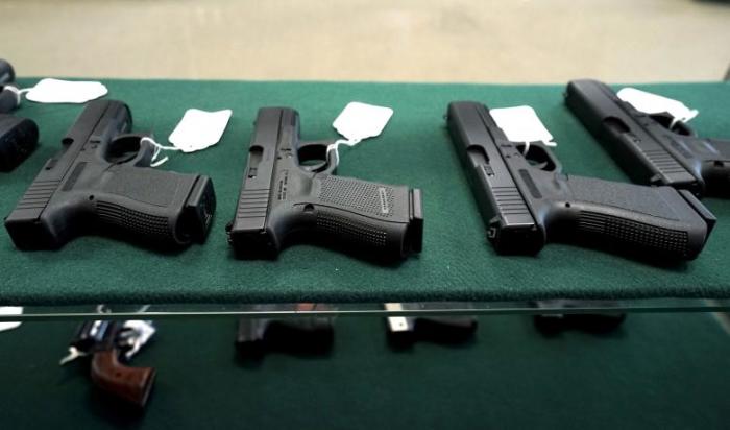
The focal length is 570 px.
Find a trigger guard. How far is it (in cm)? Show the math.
Position in the image: (129, 150)
Endpoints: (106, 150), (153, 150)
Size in pixels = 153 − 106 = 47 px
Real size ≈ 3.5 cm
Depth = focal length × real size ÷ size in pixels = 570 × 3.5 ÷ 47 = 42.4 cm
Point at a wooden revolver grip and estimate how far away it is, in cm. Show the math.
Position in the image: (121, 378)
Endpoints: (92, 361), (149, 392)
Size in pixels = √((149 − 92)² + (392 − 361)²) = 65 px
Real size ≈ 5.6 cm
Depth = focal length × real size ÷ size in pixels = 570 × 5.6 ÷ 65 = 49.1 cm
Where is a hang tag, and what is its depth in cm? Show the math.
Position in the image: (65, 91)
Endpoints: (23, 91), (107, 90)
Size in pixels = √((107 − 23)² + (91 − 90)²) = 84 px
Real size ≈ 7.7 cm
Depth = focal length × real size ÷ size in pixels = 570 × 7.7 ÷ 84 = 52.2 cm
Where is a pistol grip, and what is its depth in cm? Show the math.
Position in the image: (633, 218)
Endpoints: (558, 210), (710, 229)
Size in pixels = √((710 − 558)² + (229 − 210)²) = 153 px
Real size ≈ 9.3 cm
Depth = focal length × real size ÷ size in pixels = 570 × 9.3 ÷ 153 = 34.6 cm
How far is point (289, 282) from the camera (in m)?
0.34
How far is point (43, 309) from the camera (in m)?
0.33
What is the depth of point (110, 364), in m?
0.50
